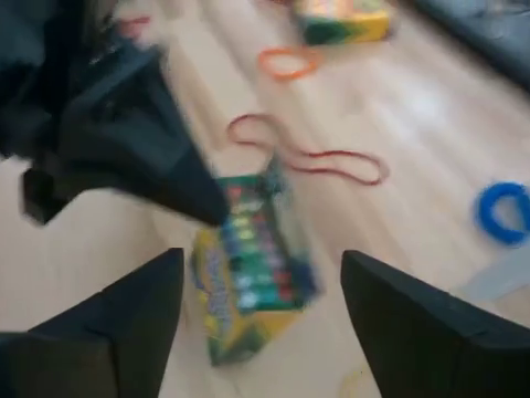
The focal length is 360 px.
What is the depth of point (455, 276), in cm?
25.3
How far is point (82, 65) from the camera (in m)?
0.129
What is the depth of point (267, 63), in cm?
39.4
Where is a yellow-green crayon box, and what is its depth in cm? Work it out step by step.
Pixel: (335, 21)
Endpoints: (297, 22), (390, 22)
Span in pixels = 390 - 297 = 93 px
Physical span ≈ 10.4 cm
Distance = focal length · physical span / span in pixels = 360 · 10.4 / 93 = 40.3 cm
